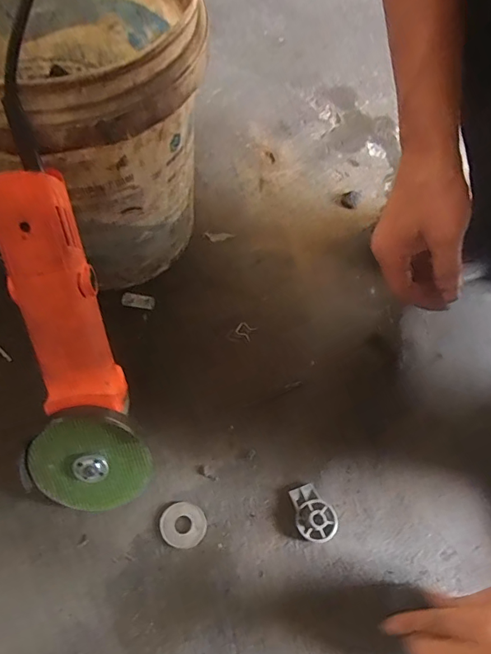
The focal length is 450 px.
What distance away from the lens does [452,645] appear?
321 mm

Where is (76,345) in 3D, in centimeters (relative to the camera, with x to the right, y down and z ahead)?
(-13.9, 1.8, 37.2)

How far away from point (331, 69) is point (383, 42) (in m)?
0.122

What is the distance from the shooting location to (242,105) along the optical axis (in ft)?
2.421

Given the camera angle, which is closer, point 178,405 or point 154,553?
point 154,553

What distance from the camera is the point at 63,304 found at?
0.359 m

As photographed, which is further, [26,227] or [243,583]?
[243,583]

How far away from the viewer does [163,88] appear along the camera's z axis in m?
0.371

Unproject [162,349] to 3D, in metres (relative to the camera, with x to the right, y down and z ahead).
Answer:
(-0.095, 0.030, 0.514)

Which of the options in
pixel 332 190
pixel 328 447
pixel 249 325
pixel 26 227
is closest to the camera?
pixel 26 227

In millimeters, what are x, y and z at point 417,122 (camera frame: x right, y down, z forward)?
(130, -150, 365)

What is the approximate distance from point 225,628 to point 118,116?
429mm

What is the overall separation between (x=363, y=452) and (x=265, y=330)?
0.180 metres

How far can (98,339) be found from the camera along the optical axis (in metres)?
0.385

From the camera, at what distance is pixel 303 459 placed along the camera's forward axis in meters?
0.450

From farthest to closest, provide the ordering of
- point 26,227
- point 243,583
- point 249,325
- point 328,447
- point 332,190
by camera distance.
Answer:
point 332,190, point 249,325, point 328,447, point 243,583, point 26,227

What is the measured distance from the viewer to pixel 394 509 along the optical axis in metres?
0.430

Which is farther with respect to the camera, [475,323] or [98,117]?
[475,323]

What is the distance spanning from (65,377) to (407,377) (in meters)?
0.362

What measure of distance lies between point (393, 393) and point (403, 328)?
89 mm

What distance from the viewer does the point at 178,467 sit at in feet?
1.439

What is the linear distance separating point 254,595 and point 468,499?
0.777ft

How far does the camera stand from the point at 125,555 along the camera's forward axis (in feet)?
1.286
